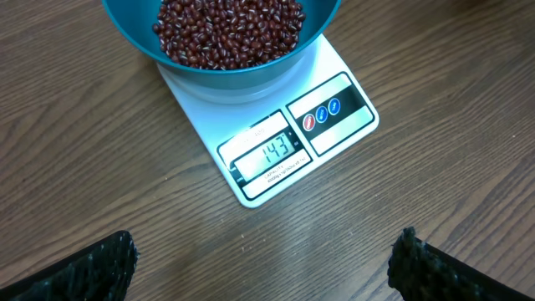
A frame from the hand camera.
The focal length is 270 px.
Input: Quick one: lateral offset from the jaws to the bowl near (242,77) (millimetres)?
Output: Left: 16 mm
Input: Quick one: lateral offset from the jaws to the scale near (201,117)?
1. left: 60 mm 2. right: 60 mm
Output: 1. left: 60 mm
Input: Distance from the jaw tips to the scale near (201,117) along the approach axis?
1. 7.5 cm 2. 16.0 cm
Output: 2. 16.0 cm
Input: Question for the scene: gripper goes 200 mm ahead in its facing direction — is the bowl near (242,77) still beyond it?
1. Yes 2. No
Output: 2. No
